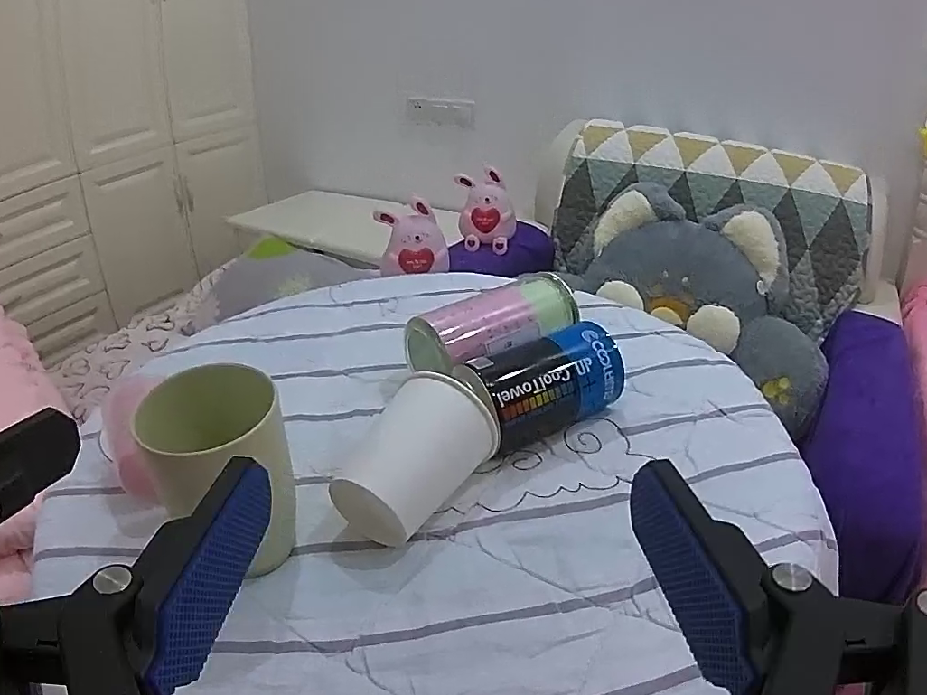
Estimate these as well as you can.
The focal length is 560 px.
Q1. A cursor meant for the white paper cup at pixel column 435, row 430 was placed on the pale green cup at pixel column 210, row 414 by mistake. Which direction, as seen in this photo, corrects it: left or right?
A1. right

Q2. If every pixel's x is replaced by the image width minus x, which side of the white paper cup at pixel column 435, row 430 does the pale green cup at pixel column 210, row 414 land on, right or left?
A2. right

